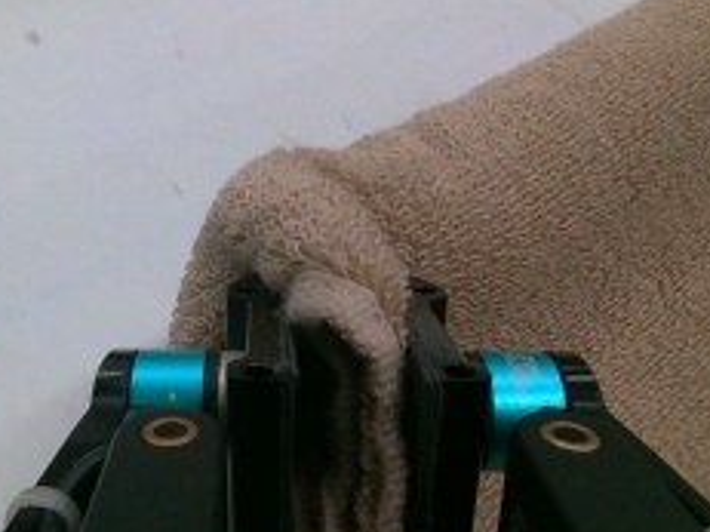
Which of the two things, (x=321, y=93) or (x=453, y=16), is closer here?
(x=321, y=93)

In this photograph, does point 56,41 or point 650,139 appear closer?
point 650,139

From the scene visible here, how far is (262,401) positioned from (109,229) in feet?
0.43

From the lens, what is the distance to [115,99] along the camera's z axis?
0.23 metres

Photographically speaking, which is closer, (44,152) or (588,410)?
(588,410)

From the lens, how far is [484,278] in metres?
0.15

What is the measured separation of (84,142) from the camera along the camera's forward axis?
21.3 cm

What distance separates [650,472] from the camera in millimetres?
69

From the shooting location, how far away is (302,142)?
22.6cm

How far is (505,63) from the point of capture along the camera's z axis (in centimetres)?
27.1

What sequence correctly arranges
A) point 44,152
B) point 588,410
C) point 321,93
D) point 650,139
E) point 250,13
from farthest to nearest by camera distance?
point 250,13, point 321,93, point 44,152, point 650,139, point 588,410

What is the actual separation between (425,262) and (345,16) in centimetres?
17.5

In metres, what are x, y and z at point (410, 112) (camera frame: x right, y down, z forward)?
(0.019, -0.054, 0.244)

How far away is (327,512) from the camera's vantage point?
9.2 centimetres

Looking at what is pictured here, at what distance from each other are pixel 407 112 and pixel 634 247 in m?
0.10

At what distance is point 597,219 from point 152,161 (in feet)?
0.43

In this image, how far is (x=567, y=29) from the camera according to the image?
11.57 inches

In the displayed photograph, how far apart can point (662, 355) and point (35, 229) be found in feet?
0.57

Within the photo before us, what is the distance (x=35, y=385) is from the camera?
0.16 metres

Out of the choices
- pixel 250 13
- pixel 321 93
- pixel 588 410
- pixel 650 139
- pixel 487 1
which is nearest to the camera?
pixel 588 410

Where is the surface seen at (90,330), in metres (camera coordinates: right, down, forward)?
(-0.070, 0.017, 0.169)

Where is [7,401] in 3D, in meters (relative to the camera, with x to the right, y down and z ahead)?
(-0.085, 0.033, 0.152)

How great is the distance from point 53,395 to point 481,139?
0.12m
